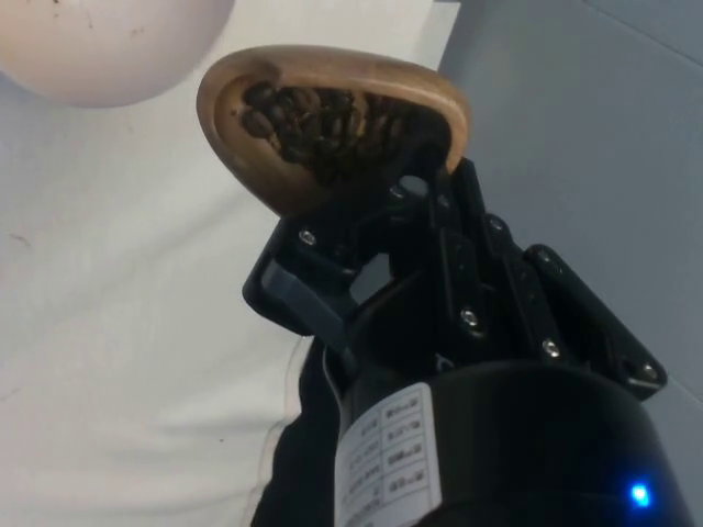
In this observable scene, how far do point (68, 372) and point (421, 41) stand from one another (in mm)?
347

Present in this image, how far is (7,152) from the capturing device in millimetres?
353

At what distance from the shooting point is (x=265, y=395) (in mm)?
664

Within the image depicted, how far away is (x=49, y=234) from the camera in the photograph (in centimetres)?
40.1

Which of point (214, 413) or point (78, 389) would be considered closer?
point (78, 389)

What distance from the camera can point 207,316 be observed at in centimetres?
53.2

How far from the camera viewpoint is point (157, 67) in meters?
0.328

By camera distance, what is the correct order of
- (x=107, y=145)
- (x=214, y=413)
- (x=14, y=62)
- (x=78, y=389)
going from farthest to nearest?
(x=214, y=413)
(x=78, y=389)
(x=107, y=145)
(x=14, y=62)

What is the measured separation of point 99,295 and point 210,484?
33.5 centimetres

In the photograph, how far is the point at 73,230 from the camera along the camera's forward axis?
1.338 ft

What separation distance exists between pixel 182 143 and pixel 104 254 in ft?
0.294

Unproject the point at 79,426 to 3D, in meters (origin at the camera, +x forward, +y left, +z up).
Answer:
(0.528, 0.215, -0.118)

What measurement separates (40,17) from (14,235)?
0.439 ft

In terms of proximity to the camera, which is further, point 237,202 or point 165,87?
point 237,202

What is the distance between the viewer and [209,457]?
0.676 metres

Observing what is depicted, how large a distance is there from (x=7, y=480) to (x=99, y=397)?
94 mm

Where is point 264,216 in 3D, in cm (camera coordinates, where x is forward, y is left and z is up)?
(49.7, 6.7, 4.4)

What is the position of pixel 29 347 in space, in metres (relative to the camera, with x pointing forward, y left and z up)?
(0.447, 0.215, -0.048)

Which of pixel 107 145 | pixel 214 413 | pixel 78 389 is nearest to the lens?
pixel 107 145

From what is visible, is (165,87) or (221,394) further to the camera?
(221,394)

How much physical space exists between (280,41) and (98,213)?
0.153 meters

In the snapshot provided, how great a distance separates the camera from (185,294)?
50.2cm

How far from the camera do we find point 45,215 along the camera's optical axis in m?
0.391
